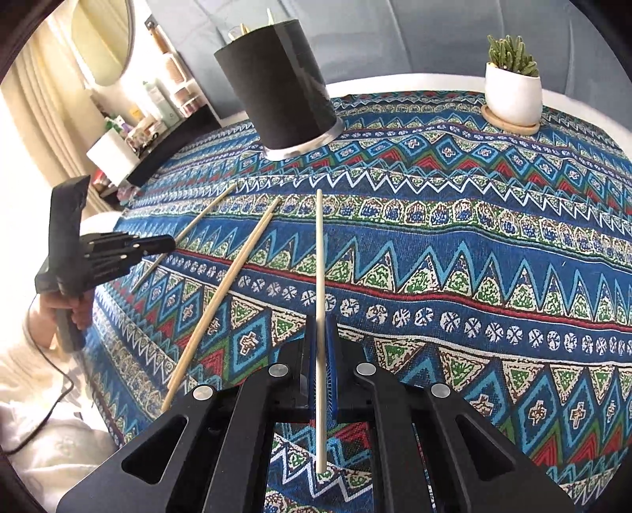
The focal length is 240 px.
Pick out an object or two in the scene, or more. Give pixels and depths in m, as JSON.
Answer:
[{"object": "black holder", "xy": [277, 83], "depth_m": 0.208}]

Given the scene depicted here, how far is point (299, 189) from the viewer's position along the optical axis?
226 millimetres

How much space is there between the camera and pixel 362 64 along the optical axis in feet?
1.211

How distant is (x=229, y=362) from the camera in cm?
14.7

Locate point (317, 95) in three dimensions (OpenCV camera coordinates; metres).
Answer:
(0.002, -0.195, 0.237)

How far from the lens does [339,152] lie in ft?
0.812

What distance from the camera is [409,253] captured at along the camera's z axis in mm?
149

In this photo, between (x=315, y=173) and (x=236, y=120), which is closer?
(x=315, y=173)

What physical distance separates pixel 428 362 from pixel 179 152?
2.368ft

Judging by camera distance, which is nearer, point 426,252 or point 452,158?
point 426,252

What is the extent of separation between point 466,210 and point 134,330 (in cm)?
32.8

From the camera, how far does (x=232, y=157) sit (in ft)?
1.167

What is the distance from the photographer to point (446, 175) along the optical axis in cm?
17.6

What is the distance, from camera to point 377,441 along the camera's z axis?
0.157ft

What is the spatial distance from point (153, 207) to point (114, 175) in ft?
0.971

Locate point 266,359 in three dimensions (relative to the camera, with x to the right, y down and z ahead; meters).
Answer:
(-0.030, 0.060, 0.140)

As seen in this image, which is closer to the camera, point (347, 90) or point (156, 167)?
point (347, 90)

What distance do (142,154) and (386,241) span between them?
31.53 inches
